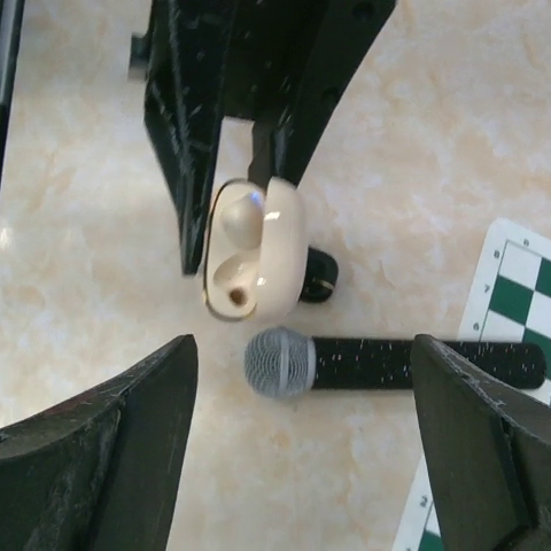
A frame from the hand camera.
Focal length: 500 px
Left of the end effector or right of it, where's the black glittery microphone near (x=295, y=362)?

left

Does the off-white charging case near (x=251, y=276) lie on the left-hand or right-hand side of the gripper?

left

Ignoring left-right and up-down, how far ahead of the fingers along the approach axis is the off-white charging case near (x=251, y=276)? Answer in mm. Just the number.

37

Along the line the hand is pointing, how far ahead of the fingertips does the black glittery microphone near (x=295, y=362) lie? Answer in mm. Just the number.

94

